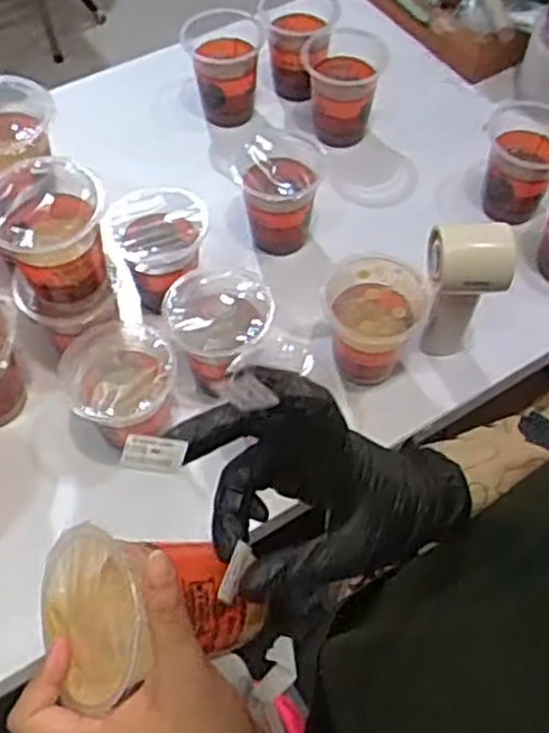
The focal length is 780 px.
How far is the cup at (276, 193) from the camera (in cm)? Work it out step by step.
Endpoints: (276, 132), (276, 256)
Real span ≈ 12.3 cm
Span in the image = 256 - 132 = 124 px
Distance from the camera = focal length · real span / span in the image = 780 · 12.3 / 124 = 77.4 cm
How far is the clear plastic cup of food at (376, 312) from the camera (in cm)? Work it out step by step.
Endpoints: (375, 254), (375, 385)
Real span ≈ 11.8 cm
Span in the image = 385 - 254 = 131 px
Distance from the camera = focal length · real span / span in the image = 780 · 11.8 / 131 = 70.3 cm
